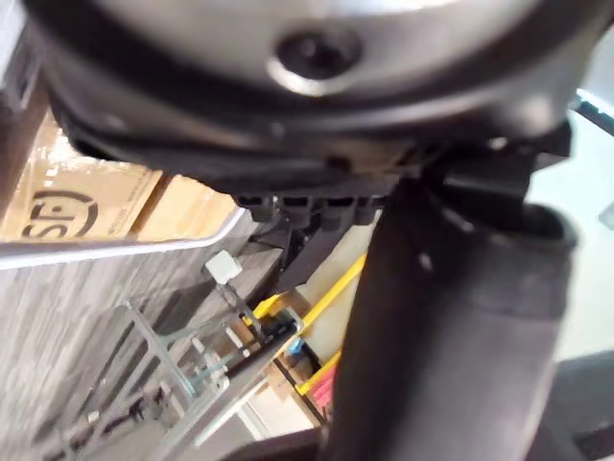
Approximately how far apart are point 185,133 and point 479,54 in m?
0.04

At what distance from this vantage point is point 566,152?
5.2cm

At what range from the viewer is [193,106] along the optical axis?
0.143 ft

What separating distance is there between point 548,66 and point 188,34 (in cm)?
5.0

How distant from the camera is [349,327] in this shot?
6.9 cm

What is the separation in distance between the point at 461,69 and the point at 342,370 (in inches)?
2.56

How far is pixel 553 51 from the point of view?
1.49 inches

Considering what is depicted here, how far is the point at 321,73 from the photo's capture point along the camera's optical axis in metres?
0.04

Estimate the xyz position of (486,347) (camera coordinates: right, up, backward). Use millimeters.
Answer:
(28, -17, -48)

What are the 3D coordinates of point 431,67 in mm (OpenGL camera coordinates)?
(16, 25, -40)

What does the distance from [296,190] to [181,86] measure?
3.7 cm

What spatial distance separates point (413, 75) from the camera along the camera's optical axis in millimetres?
40

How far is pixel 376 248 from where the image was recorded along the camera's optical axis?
0.06m

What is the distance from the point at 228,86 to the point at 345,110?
0.058 ft

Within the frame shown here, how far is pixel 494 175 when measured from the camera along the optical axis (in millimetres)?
49

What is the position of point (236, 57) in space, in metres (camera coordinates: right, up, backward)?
(-0.012, 0.026, -0.040)

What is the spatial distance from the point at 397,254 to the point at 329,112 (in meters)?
0.03

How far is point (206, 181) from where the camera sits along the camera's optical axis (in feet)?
0.22
